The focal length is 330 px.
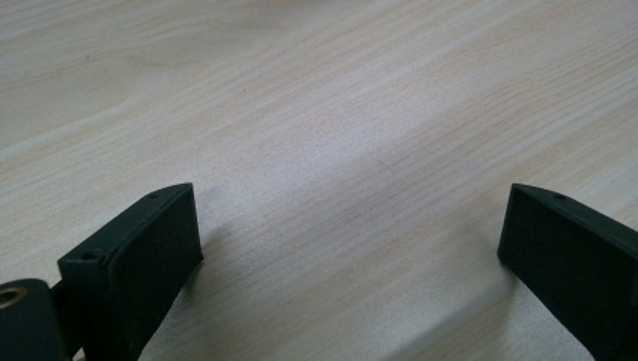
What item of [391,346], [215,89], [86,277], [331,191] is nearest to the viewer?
[86,277]

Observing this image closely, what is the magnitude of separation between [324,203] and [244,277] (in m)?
0.033

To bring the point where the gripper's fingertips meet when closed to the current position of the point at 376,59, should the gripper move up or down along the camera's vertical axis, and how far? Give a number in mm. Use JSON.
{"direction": "up", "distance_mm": 57}

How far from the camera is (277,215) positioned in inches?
4.07

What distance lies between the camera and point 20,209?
0.345ft

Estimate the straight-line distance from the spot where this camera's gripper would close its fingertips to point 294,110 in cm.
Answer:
4.0

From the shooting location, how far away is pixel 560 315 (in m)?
0.071

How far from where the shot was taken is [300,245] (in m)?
0.099

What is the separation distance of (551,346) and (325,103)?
0.102 meters

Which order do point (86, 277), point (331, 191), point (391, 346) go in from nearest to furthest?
point (86, 277) < point (391, 346) < point (331, 191)

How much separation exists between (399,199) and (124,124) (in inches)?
4.07

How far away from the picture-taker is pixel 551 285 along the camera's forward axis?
2.87 inches

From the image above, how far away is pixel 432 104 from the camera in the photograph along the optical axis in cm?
12.4

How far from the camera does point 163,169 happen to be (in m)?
0.112

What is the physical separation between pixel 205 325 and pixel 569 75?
0.161m

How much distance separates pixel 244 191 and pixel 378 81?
68 mm

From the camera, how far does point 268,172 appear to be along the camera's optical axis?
0.111 meters

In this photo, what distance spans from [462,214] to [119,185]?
0.113m

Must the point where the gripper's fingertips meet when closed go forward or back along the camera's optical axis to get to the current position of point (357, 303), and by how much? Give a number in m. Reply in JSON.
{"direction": "back", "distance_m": 0.021}

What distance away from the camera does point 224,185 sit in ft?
0.356

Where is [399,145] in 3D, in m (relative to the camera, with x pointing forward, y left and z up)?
(0.115, -0.029, 0.012)

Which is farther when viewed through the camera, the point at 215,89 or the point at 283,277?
the point at 215,89

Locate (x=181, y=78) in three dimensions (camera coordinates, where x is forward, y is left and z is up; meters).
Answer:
(0.131, 0.055, 0.041)

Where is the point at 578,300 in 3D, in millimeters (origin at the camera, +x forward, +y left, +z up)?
(67, -54, -25)

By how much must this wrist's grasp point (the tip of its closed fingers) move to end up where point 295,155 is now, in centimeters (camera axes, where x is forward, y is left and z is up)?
(0.1, 1.8, 1.5)

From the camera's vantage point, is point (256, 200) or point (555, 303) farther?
point (256, 200)

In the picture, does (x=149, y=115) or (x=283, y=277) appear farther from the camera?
(x=149, y=115)
